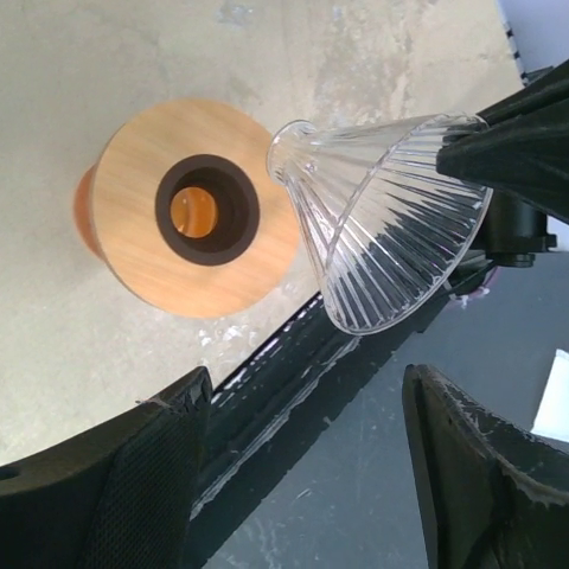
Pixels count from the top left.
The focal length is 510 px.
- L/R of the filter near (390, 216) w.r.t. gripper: right
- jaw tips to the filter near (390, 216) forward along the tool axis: 9.0 centimeters
